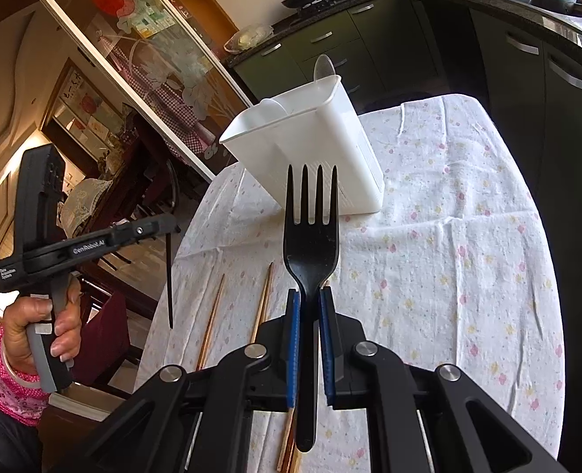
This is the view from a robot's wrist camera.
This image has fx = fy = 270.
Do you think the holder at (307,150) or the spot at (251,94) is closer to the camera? the holder at (307,150)
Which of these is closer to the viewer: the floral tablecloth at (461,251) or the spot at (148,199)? the floral tablecloth at (461,251)
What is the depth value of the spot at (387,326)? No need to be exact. 23 cm
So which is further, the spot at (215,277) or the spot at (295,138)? the spot at (215,277)
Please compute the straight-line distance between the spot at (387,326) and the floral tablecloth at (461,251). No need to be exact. 10 cm
